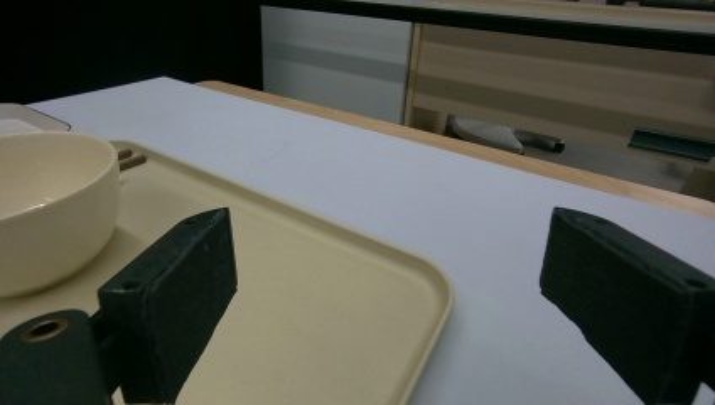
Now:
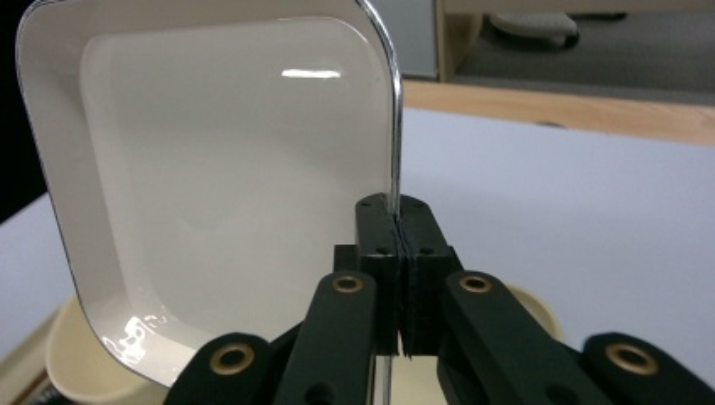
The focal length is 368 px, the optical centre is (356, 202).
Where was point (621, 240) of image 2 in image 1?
[527, 244]
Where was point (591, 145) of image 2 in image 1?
[512, 178]
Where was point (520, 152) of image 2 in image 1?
[449, 171]
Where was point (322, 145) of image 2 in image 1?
out of view
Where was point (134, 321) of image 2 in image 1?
out of view
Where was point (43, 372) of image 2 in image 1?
out of view
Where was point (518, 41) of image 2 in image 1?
hidden
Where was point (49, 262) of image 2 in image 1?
out of view
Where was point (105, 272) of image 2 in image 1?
out of view
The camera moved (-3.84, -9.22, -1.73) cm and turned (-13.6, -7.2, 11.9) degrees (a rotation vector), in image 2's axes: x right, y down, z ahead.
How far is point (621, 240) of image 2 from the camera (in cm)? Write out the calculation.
Match in image 1: (527, 244)
Lens distortion: small
With the camera's turn undone = (527, 244) rotated by (13.6, 7.2, -11.9) degrees = (586, 112)
Disparity in y = 112 - 240 = -128 px
Pixels from centre = 112 - 202 = -90 px
Depth = (focal length · move down - pixels from centre · move ahead) / disparity = (368 · (-9.22) - (-90) · (-1.73)) / (-128) = (-3392.96 - 155.7) / (-128) = -3548.66 / (-128) = 27.7 cm
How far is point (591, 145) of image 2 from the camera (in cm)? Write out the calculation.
Match in image 1: (512, 178)
Lens distortion: small
With the camera's turn undone = (512, 178) rotated by (13.6, 7.2, -11.9) degrees = (562, 41)
Disparity in y = 41 - 145 = -104 px
Pixels from centre = 41 - 202 = -161 px
Depth = (focal length · move down - pixels from centre · move ahead) / disparity = (368 · (-9.22) - (-161) · (-1.73)) / (-104) = (-3392.96 - 278.53) / (-104) = -3671.49 / (-104) = 35.3 cm
